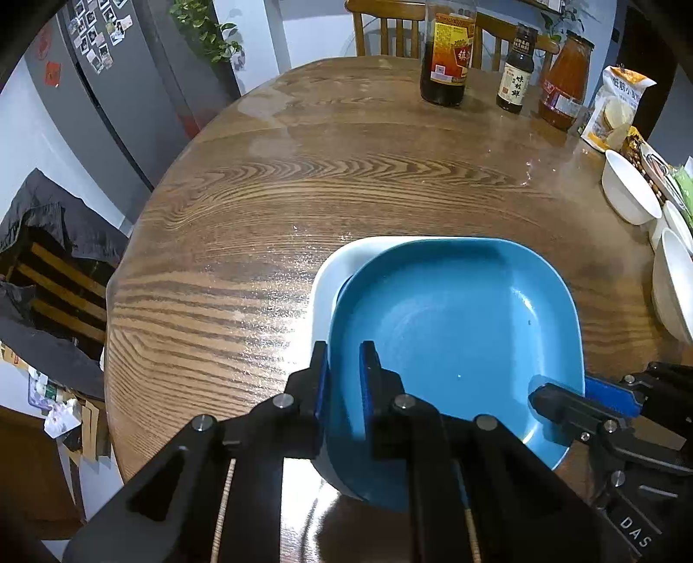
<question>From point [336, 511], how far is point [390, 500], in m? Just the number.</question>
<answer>0.053</answer>
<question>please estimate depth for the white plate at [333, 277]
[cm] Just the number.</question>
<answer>14.6</answer>
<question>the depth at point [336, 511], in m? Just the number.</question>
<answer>0.114</answer>
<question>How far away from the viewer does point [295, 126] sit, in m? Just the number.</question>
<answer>0.279</answer>
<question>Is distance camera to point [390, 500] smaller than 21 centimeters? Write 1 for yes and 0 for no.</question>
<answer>1</answer>
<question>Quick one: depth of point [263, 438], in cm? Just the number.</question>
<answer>6.0</answer>
